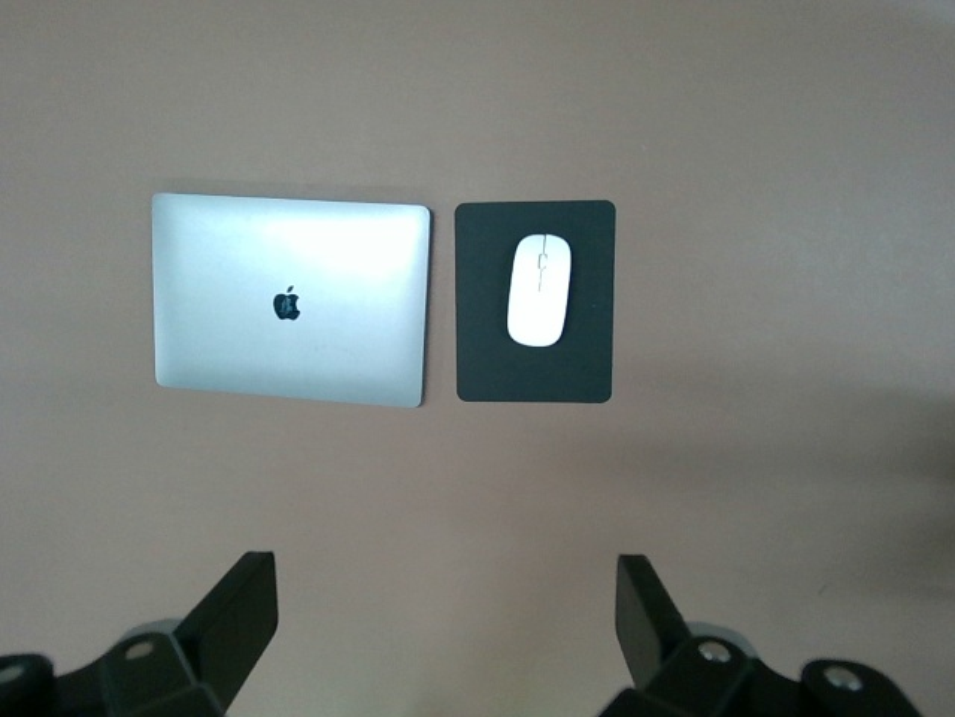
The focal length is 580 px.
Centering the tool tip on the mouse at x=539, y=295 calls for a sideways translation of 7 cm right.
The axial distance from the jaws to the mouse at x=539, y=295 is 43 cm.
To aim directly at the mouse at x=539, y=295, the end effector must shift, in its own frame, up.
